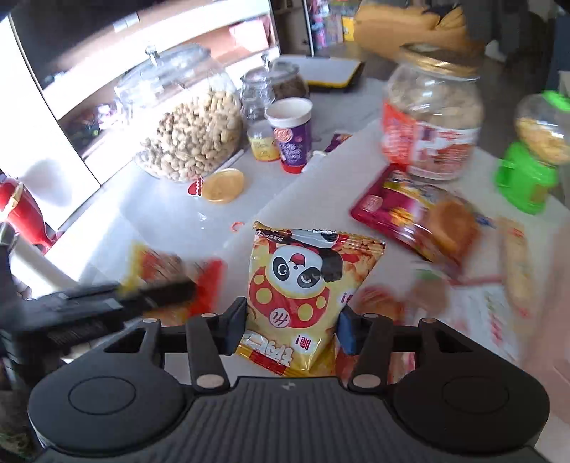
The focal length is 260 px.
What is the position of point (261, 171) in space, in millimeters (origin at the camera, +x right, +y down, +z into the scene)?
(-54, -138, 518)

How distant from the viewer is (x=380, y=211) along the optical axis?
248 mm

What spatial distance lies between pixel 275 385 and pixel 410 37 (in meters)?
1.507

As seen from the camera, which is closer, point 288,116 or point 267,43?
point 288,116

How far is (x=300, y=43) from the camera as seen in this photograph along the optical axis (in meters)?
2.012

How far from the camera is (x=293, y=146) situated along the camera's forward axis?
1.461 feet

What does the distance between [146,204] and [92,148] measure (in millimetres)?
1137

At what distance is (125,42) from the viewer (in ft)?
3.395

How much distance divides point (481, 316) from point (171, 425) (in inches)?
8.92

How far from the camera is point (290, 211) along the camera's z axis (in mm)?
280

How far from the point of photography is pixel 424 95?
0.213 m

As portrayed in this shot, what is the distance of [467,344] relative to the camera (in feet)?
0.210

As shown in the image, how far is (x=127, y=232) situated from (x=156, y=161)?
0.534ft

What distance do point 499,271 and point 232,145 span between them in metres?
0.513

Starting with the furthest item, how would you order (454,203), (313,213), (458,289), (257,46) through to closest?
(257,46) > (313,213) > (454,203) > (458,289)

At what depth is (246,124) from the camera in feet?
1.596

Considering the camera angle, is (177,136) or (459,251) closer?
(459,251)

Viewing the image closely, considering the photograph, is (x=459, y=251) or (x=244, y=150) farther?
(x=244, y=150)

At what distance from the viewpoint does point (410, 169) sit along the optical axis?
0.900ft

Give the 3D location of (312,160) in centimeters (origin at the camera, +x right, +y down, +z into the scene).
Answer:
(4.3, -14.4, 46.3)

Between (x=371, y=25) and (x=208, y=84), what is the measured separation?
116.7 cm

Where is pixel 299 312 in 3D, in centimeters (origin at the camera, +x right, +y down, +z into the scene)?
(0.5, 3.1, 11.1)

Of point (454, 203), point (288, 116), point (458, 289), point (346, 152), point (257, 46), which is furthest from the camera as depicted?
point (257, 46)
